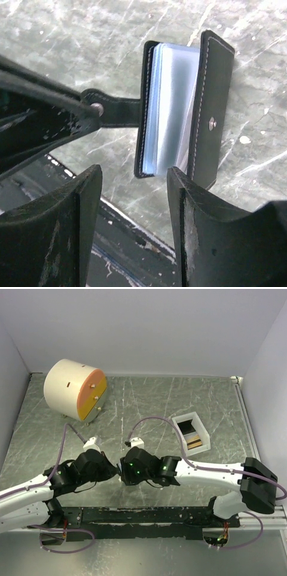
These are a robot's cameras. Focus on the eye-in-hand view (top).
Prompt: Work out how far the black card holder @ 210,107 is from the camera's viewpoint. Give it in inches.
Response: 6.2

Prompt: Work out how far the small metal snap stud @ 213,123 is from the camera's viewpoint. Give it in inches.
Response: 6.5

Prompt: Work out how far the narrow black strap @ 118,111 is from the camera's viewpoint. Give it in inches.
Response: 5.9

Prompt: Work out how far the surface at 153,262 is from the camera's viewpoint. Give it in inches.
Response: 10.1

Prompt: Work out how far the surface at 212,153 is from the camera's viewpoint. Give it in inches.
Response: 6.9

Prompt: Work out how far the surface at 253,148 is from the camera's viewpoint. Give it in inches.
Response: 7.9

